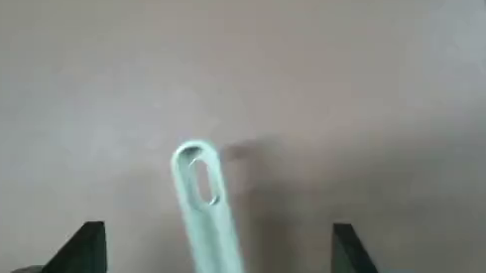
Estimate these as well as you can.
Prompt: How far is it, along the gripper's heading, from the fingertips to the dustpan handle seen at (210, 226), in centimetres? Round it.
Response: Roughly 13 centimetres

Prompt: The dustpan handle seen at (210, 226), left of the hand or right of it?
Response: Left

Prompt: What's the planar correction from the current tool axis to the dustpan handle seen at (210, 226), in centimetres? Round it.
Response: 2 centimetres left and 6 centimetres down

